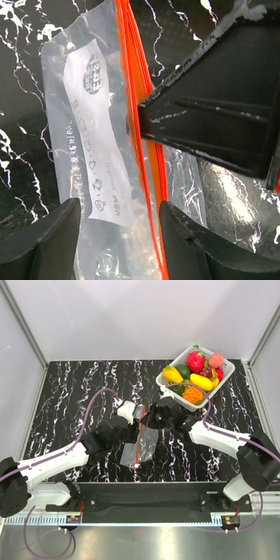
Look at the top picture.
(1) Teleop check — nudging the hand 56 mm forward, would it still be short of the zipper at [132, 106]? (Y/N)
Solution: N
